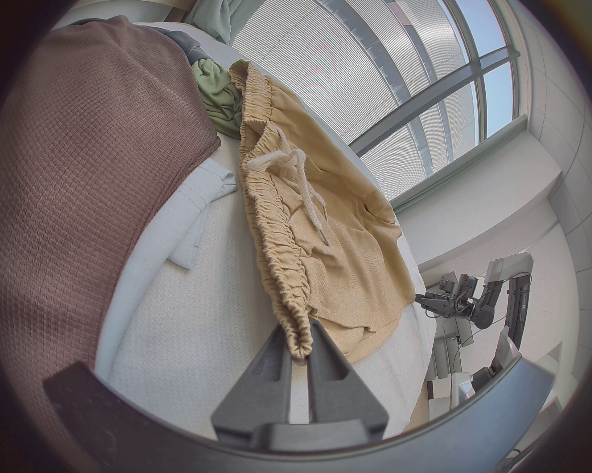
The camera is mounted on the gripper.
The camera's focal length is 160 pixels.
Which one is less deep in the scene, the point at (272, 349) or the point at (328, 204)?
The point at (272, 349)
how far away is the point at (355, 151) from the camera in this shot
About 130.6 cm
Which one is more distant from the lens: the point at (233, 268) or the point at (168, 260)?
The point at (233, 268)
Could you estimate how far the point at (373, 211) is from the camera?
About 25.9 cm
Estimate, in the real 3D scene, the distance from the point at (355, 151) to the point at (272, 349).
About 160.0 cm
please estimate depth for the point at (244, 320)
About 8.6 cm
